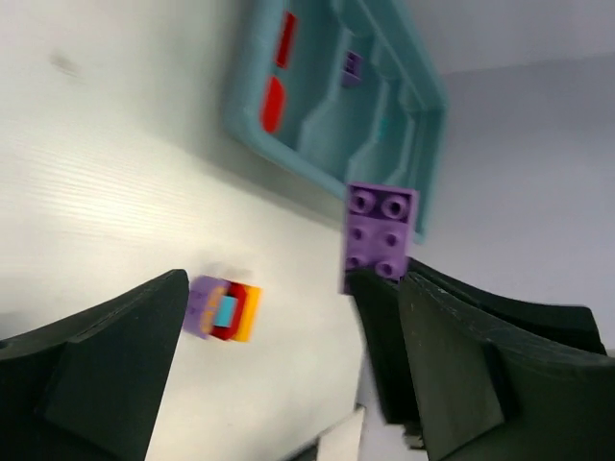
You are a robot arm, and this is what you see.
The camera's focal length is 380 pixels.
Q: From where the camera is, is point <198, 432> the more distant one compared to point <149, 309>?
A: yes
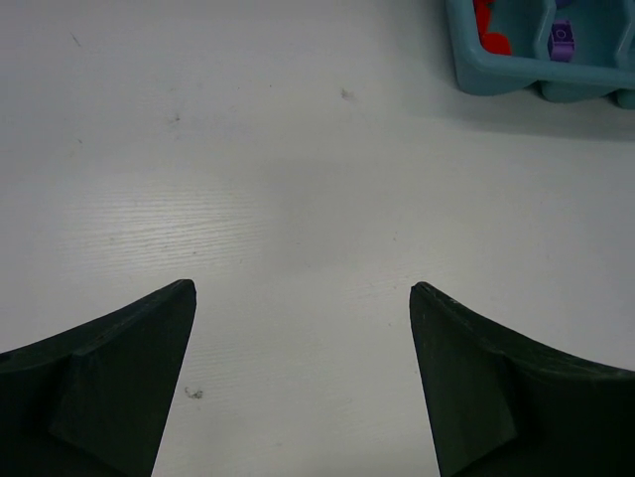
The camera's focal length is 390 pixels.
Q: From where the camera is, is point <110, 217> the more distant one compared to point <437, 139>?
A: no
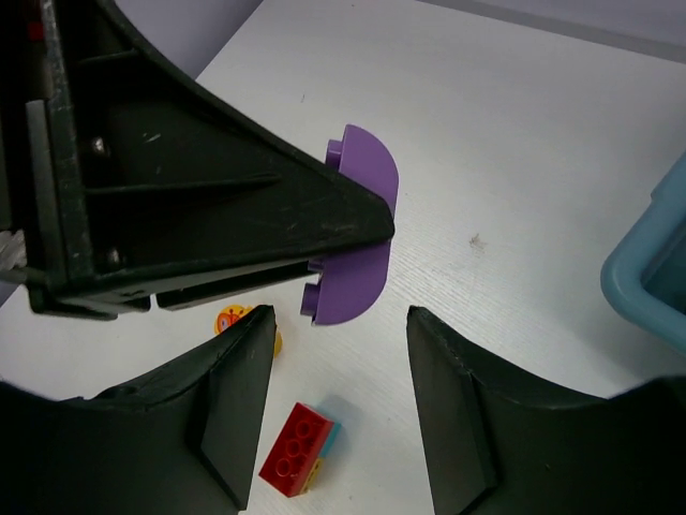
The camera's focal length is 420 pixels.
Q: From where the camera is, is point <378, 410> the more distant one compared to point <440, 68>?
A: no
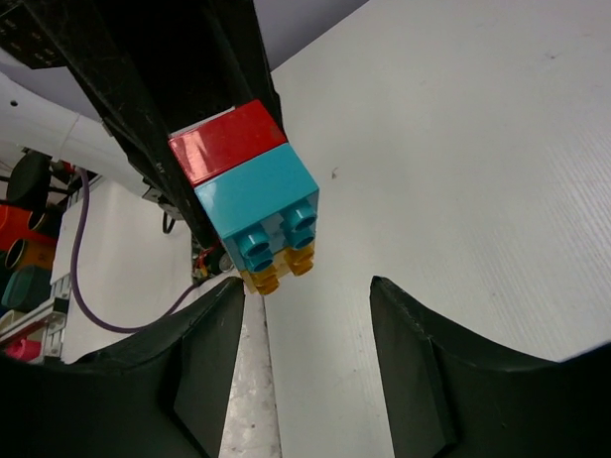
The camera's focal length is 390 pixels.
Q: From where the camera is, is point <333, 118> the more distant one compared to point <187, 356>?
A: yes
